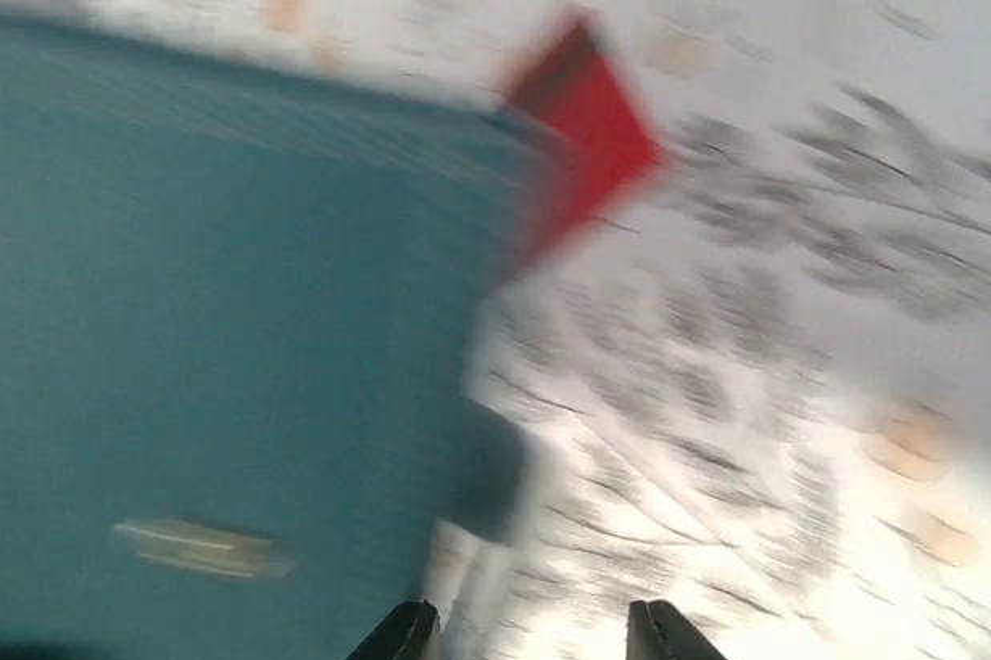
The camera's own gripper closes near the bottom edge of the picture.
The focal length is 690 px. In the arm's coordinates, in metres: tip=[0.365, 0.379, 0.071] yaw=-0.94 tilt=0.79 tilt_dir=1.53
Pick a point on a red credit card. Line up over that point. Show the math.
Red credit card: at (568, 92)
Where the gripper would land: (739, 556)
Error right in the picture ≈ -0.042 m
Error up in the picture ≈ 0.111 m
Picture right, in the arm's axes = (cos(yaw), sin(yaw)) = (cos(-0.94), sin(-0.94)) = (0.590, -0.808)
Picture up, in the arm's axes = (-sin(yaw), cos(yaw)) = (0.808, 0.590)
Move = error right × picture right + error up × picture up = -0.042 × (0.590, -0.808) + 0.111 × (0.808, 0.590) = (0.065, 0.099) m
Target = tip + move = (0.365, 0.379) + (0.065, 0.099) = (0.430, 0.478) m
Distance to move = √(0.065² + 0.099²) = 0.118 m
Already lined up (within 0.02 m)? 0.118 ≥ 0.02, so no
